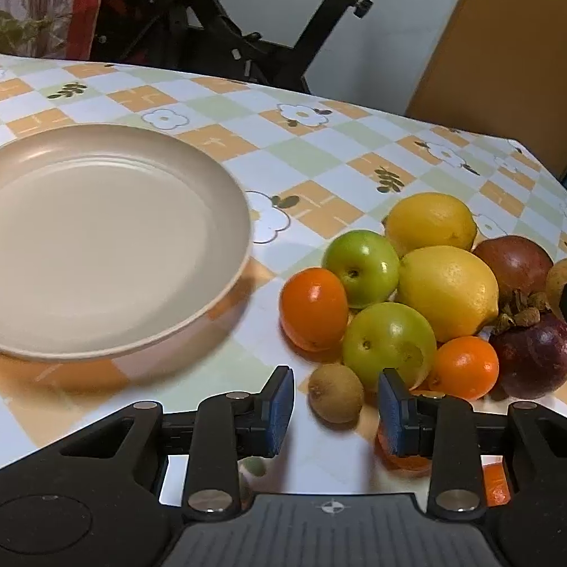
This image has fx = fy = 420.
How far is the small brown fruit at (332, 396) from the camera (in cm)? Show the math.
Actual size ≈ 2.6 cm
Endpoints: (307, 399), (364, 394)
Size in the image = √((364 − 307)² + (399 − 394)²) = 57 px
Depth = focal length × actual size / size in the image = 420 × 2.6 / 57 = 19.2 cm
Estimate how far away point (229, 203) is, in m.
0.247
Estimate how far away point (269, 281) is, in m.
0.245
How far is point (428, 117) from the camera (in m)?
0.696
